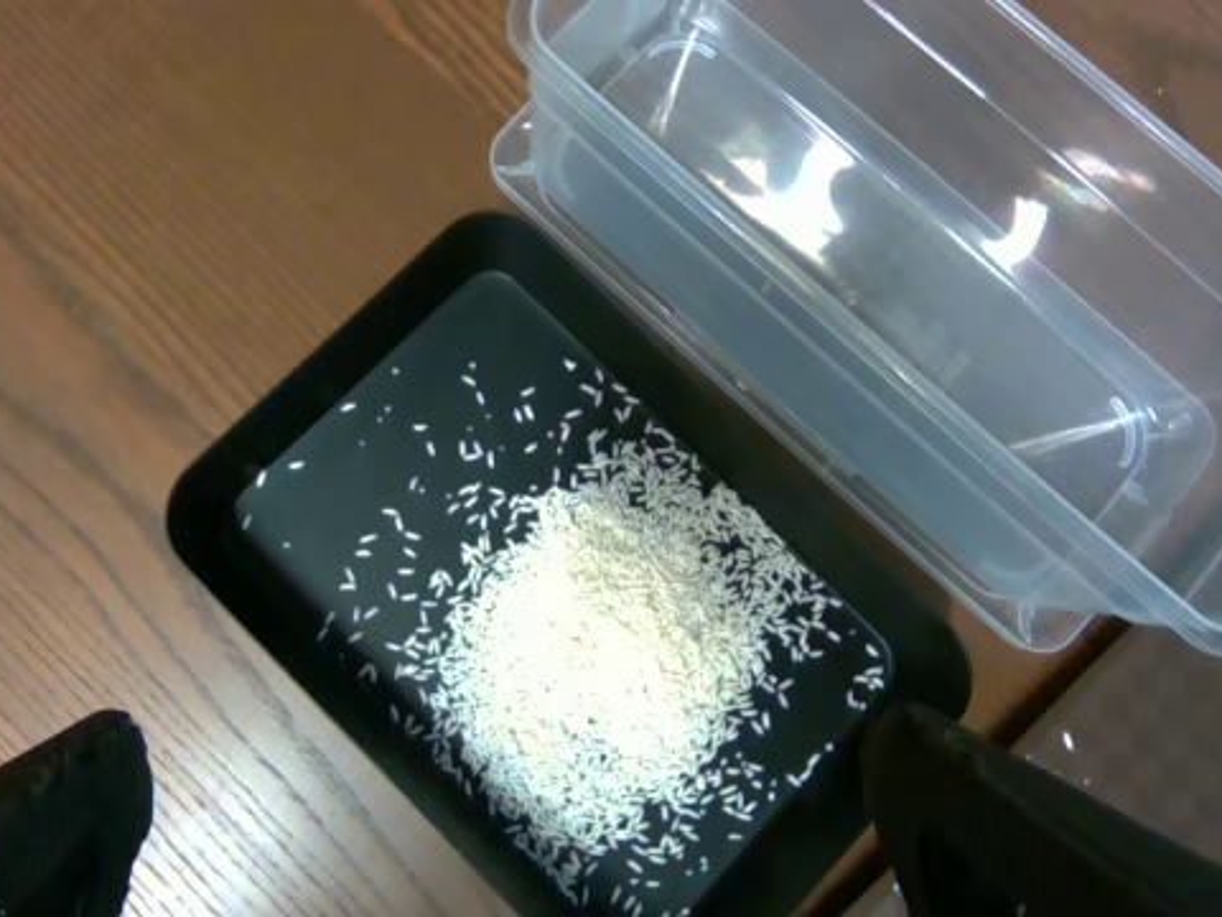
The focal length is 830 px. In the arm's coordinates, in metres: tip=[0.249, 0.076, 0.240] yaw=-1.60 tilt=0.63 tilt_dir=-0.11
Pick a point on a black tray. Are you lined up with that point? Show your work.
Black tray: pixel (255, 569)
Going straight down, the gripper lands at: (461, 644)
Error right in the image ≈ -0.084 m
Error up in the image ≈ 0.029 m
Image right, in the arm's axes = (cos(yaw), sin(yaw)) = (cos(-1.60), sin(-1.60)) = (-0.029, -1.000)
Image up, in the arm's axes = (-sin(yaw), cos(yaw)) = (1.000, -0.029)
Move = error right × image right + error up × image up = -0.084 × (-0.029, -1.000) + 0.029 × (1.000, -0.029) = (0.031, 0.083) m
New position = tip + move = (0.249, 0.076) + (0.031, 0.083) = (0.280, 0.159) m
Distance to move = √(0.031² + 0.083²) = 0.089 m
Lined up (within 0.02 m)? 0.089 ≥ 0.02, so no
